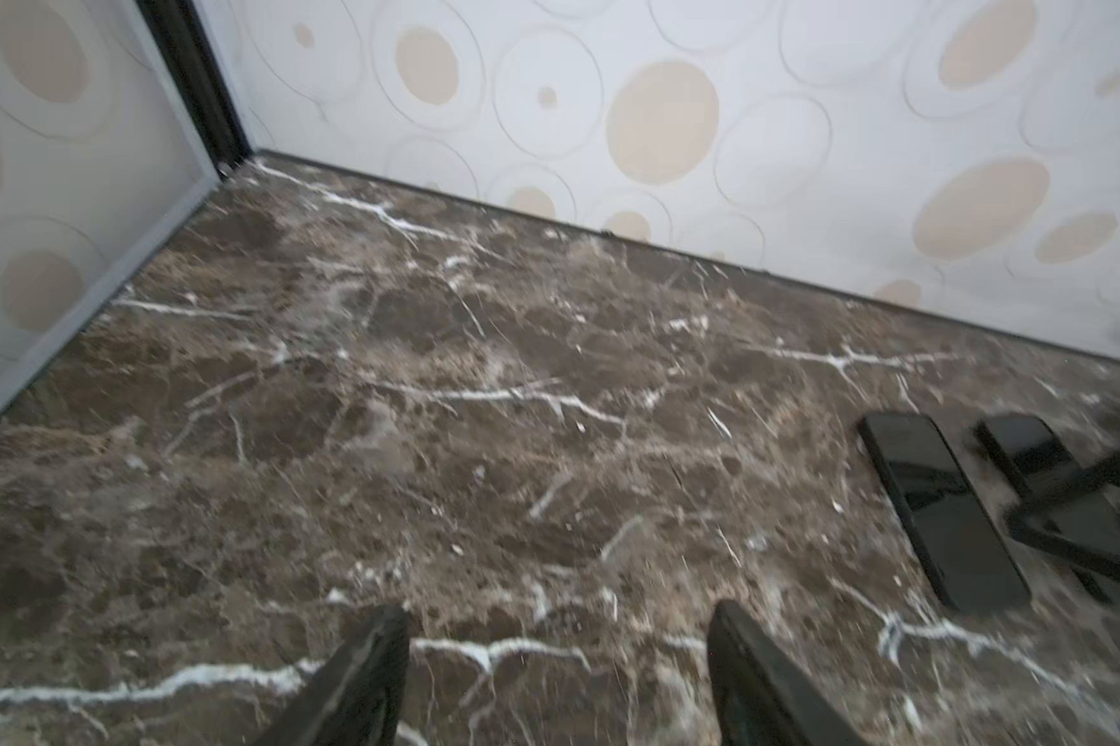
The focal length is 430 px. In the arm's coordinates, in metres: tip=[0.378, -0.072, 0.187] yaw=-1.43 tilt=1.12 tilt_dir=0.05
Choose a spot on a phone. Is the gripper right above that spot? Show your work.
Phone: pixel (944, 511)
Going straight down, the gripper lands at: (493, 692)
Offset right in the image ~ 0.346 m
Offset up in the image ~ 0.111 m
Image right, in the arm's axes = (cos(yaw), sin(yaw)) = (cos(-1.43), sin(-1.43)) = (0.140, -0.990)
Image up, in the arm's axes = (-sin(yaw), cos(yaw)) = (0.990, 0.140)
Move = offset right * image right + offset up * image up = 0.346 * (0.140, -0.990) + 0.111 * (0.990, 0.140) = (0.158, -0.327) m
Goal = tip + move = (0.378, -0.072) + (0.158, -0.327) = (0.536, -0.399) m
Distance to move = sqrt(0.158**2 + (-0.327)**2) = 0.363 m
Lined up (within 0.02 m)? 0.363 >= 0.02, so no
